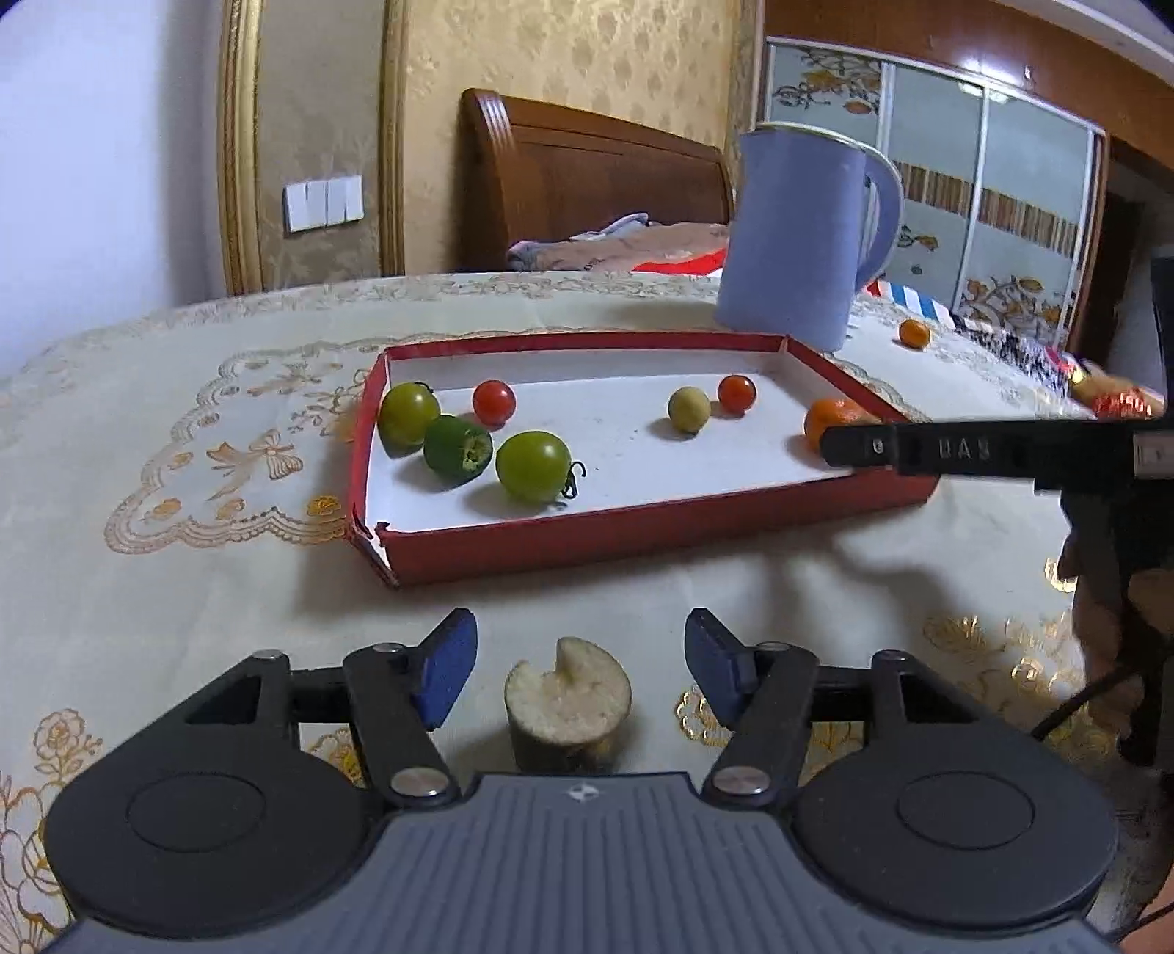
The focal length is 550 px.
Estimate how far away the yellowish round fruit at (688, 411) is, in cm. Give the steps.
Actual span ≈ 2.8 cm
Opposite edges: (688, 387), (688, 434)
Span in pixels = 434 − 387 = 47 px
Depth = focal length × actual span / span in pixels = 550 × 2.8 / 47 = 32.8 cm
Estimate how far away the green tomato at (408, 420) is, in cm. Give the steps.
Actual span ≈ 3.6 cm
Opposite edges: (408, 382), (408, 448)
Span in pixels = 448 − 382 = 66 px
Depth = focal length × actual span / span in pixels = 550 × 3.6 / 66 = 30.0 cm
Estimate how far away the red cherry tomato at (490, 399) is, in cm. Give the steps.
Actual span ≈ 2.7 cm
Opposite edges: (477, 386), (509, 418)
Span in pixels = √((509 − 477)² + (418 − 386)²) = 45 px
Depth = focal length × actual span / span in pixels = 550 × 2.7 / 45 = 33.0 cm
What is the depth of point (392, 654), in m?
0.096
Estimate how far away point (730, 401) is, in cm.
35.1
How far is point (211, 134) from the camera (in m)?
0.604
